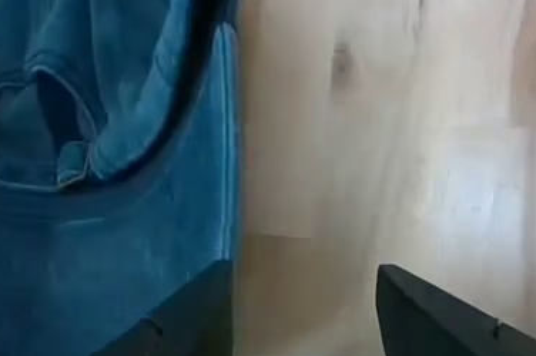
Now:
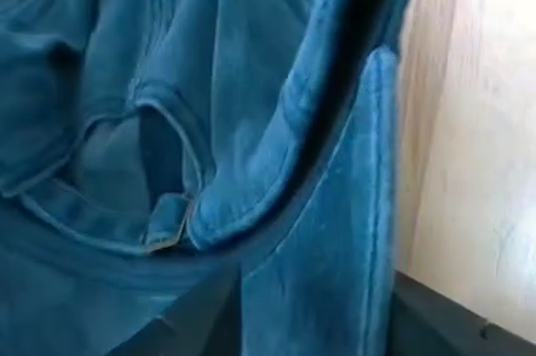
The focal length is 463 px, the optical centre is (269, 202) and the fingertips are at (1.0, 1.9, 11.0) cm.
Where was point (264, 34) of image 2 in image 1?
[130, 6]
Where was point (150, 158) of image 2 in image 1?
[49, 114]
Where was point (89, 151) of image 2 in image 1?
out of view
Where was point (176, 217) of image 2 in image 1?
[80, 158]
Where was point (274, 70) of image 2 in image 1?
[143, 35]
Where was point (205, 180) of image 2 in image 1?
[100, 126]
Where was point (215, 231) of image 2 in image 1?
[116, 163]
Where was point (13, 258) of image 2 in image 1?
out of view
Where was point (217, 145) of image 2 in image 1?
[105, 98]
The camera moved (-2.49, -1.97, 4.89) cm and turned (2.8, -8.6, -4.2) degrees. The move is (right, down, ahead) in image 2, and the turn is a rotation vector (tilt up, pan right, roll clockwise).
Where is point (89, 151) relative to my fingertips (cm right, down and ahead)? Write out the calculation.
Same point in image 1: out of view, so can't triangulate
Estimated depth ≈ 15.4 cm
Right of the camera = (x − centre x) × depth ÷ focal length = (89 − 269) × 15.4 ÷ 463 = -6.0 cm
Down from the camera = (y − centre y) × depth ÷ focal length = (151 − 202) × 15.4 ÷ 463 = -1.7 cm
From the fingertips = (right, down, depth) − fingertips = (-6.0, -1.7, 15.4) − (1.0, 1.9, 11.0) = (-7.0, -3.6, 4.4) cm
Between the fingers? no
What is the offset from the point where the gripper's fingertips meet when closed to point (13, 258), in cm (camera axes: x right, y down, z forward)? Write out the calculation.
Same point in image 1: out of view, so can't triangulate
Estimated depth ≈ 14.4 cm
Right of the camera = (x − centre x) × depth ÷ focal length = (13 − 269) × 14.4 ÷ 463 = -8.0 cm
Down from the camera = (y − centre y) × depth ÷ focal length = (258 − 202) × 14.4 ÷ 463 = 1.7 cm
From the fingertips = (right, down, depth) − fingertips = (-8.0, 1.7, 14.4) − (1.0, 1.9, 11.0) = (-9.0, -0.2, 3.4) cm
Between the fingers? no
